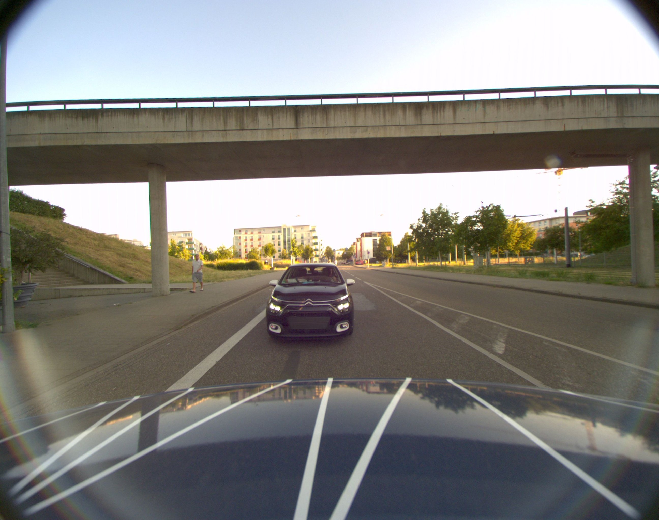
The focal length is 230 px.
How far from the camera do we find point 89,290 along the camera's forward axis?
12381 millimetres

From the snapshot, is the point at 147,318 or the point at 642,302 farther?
the point at 642,302

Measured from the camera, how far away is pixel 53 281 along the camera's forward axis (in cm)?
1299

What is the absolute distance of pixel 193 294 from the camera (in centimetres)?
1039

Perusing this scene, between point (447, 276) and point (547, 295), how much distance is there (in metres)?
8.95

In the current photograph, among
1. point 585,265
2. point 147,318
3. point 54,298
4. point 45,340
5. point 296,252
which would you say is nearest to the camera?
point 45,340

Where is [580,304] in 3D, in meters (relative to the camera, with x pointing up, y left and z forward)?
(-1.44, -8.68, 8.06)

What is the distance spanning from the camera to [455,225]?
24469mm

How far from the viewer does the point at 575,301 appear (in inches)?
338

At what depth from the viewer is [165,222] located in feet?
32.7

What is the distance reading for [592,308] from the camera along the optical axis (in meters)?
7.35

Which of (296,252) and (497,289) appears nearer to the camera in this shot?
(497,289)

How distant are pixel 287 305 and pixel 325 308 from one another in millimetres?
677

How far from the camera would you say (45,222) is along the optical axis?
1810 cm

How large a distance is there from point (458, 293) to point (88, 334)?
12.5 metres

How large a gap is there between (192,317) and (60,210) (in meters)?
25.1

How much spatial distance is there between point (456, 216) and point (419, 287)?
19621 millimetres

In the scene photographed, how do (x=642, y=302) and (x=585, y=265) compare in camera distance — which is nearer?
(x=642, y=302)

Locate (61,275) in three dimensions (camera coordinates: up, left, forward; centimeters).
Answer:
(-79, 1620, 1394)

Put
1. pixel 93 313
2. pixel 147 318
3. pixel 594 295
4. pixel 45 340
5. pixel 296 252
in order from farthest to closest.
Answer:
pixel 296 252 → pixel 594 295 → pixel 93 313 → pixel 147 318 → pixel 45 340

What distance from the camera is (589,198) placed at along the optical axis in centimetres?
2430

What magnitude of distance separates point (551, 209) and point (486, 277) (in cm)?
954

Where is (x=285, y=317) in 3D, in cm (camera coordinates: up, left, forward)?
(-93, 78, 396)
